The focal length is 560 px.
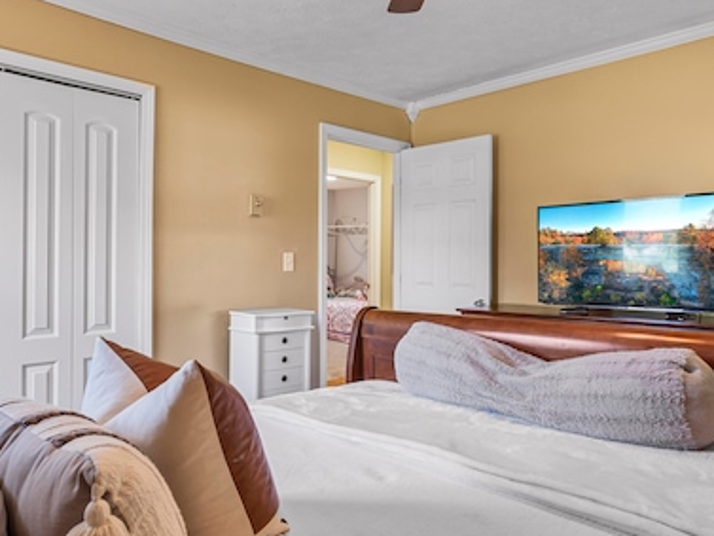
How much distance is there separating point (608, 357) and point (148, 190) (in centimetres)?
241

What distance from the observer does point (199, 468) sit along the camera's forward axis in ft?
2.87

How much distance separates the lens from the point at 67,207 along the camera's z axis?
2.78 metres

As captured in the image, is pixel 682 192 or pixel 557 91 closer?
pixel 682 192

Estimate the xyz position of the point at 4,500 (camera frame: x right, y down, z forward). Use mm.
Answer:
(-381, 253, 640)

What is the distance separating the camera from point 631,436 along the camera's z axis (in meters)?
1.51

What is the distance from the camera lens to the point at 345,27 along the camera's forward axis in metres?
3.02

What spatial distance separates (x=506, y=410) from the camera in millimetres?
1771

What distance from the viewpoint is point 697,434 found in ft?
4.74

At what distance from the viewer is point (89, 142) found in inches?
113

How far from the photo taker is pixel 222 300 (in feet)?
11.1

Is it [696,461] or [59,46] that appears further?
[59,46]

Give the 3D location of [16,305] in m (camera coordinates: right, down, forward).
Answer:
(-1.53, 0.17, 2.63)

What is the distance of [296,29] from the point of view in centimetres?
307

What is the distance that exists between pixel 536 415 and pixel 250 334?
1.92 m

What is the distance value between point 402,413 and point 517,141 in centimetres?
253

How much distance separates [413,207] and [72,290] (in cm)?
240

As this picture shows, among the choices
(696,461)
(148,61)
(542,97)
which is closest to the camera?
(696,461)

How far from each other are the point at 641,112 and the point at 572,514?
276 centimetres

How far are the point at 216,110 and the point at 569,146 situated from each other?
7.13 ft

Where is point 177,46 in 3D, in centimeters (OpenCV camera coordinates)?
(-99, -124, 318)

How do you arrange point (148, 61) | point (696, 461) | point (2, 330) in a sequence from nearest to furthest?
point (696, 461) < point (2, 330) < point (148, 61)

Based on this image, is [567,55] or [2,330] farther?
[567,55]
